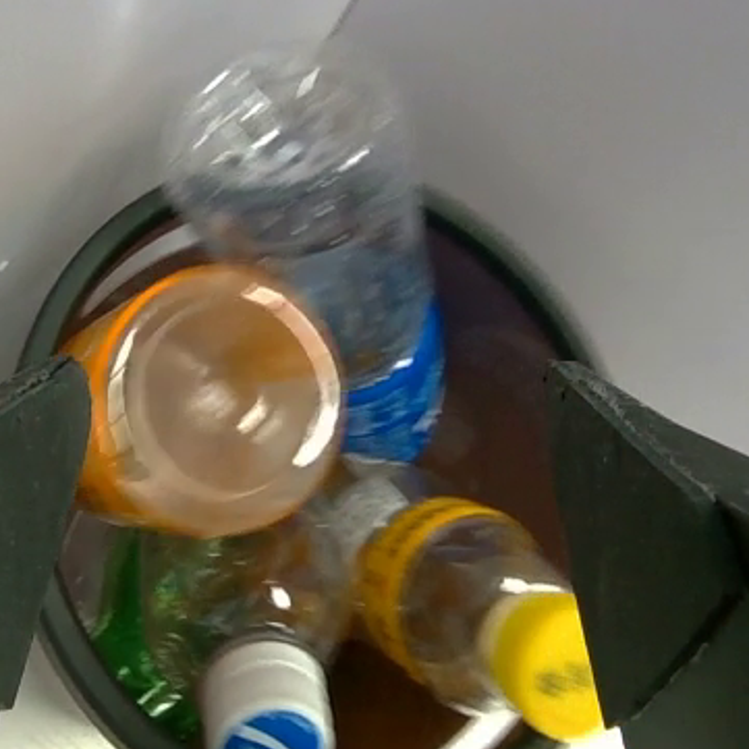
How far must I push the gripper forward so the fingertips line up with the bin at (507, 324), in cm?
8.8 cm

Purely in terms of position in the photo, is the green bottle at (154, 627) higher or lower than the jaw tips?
lower

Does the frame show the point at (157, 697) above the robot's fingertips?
no

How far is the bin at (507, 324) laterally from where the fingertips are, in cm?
right: 6.3 cm

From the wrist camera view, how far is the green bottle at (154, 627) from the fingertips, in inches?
3.9 in

